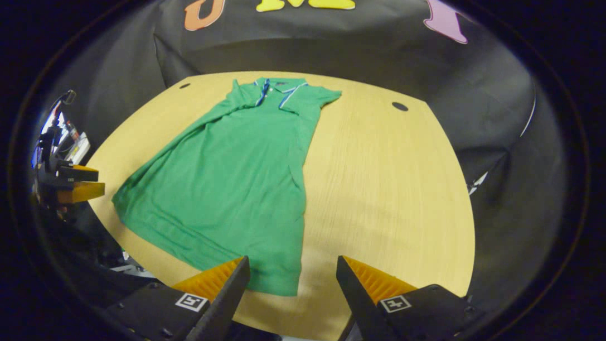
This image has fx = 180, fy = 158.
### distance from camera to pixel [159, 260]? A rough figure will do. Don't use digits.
One hundred fifty-two millimetres

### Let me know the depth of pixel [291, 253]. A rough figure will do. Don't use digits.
One hundred eighty-one millimetres

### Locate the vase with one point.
Vase not visible

